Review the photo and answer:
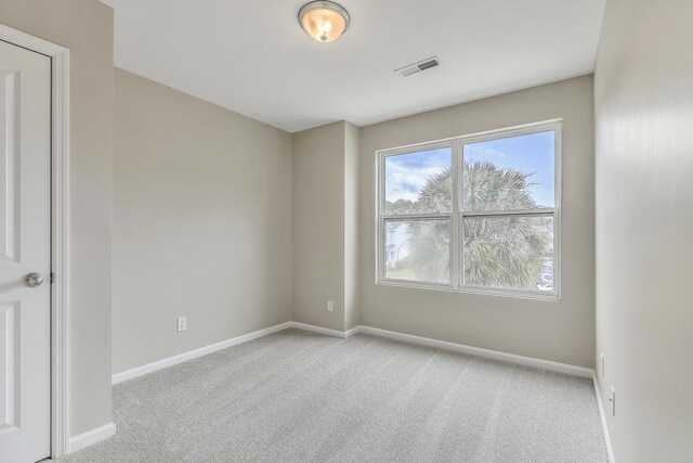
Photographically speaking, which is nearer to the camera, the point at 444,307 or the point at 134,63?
the point at 134,63

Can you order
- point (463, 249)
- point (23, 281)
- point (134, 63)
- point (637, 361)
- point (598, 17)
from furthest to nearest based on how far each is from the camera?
point (463, 249)
point (134, 63)
point (598, 17)
point (23, 281)
point (637, 361)

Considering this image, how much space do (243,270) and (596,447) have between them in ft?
10.6

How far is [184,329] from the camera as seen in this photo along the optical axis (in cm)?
313

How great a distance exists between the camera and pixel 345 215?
3.89m

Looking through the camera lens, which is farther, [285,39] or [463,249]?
[463,249]

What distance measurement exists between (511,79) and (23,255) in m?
3.58

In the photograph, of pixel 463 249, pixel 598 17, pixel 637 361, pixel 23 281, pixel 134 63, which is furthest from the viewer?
pixel 463 249

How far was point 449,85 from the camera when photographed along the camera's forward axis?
2.98 m

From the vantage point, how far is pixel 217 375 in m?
2.79

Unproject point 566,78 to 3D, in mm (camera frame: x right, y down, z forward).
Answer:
(1887, -1308, 2852)

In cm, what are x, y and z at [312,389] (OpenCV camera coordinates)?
(-26, 122, 256)

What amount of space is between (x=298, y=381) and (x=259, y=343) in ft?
3.53

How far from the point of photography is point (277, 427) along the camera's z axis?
6.75ft

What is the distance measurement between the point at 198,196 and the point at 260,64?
1392 millimetres

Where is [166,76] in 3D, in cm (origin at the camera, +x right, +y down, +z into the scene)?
(-152, -131, 281)

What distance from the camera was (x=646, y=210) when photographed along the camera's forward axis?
115 centimetres

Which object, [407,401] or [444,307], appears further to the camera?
[444,307]

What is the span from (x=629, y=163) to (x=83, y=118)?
8.89 feet

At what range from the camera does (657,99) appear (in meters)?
1.03

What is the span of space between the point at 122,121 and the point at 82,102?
0.93m

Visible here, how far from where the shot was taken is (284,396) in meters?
2.45

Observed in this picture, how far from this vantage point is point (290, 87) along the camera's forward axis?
302cm
